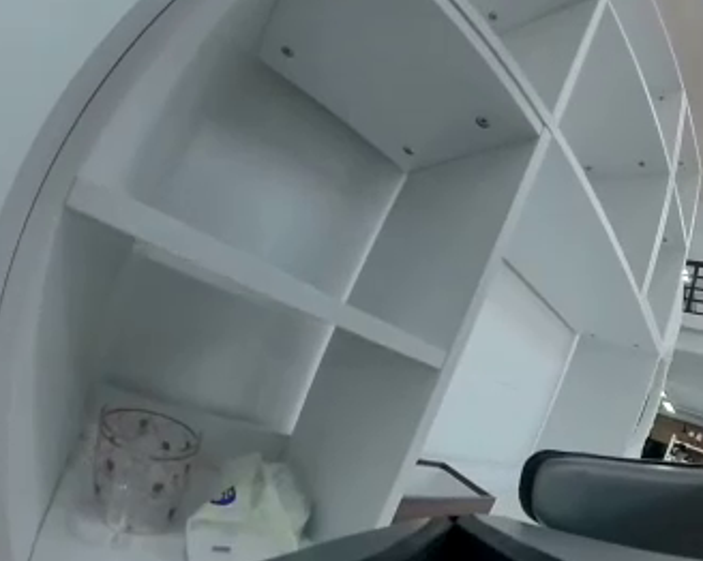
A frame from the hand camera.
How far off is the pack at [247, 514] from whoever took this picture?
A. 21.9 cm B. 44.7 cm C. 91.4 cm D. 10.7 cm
A. 21.9 cm
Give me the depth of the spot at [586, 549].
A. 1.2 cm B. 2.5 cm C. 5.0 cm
C. 5.0 cm
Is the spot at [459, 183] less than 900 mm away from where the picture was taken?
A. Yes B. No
A. Yes
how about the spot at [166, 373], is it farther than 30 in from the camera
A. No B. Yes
A. No
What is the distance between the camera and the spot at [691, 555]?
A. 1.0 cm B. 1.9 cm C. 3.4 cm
C. 3.4 cm
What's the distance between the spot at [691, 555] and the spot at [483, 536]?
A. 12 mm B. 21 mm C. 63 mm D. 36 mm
C. 63 mm
